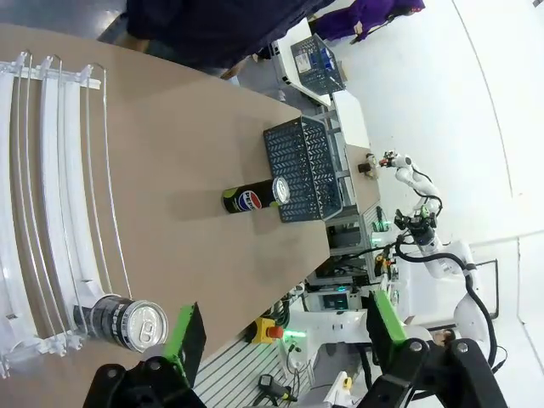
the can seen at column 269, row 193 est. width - 53 millimeters.
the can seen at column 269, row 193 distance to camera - 606 millimeters.
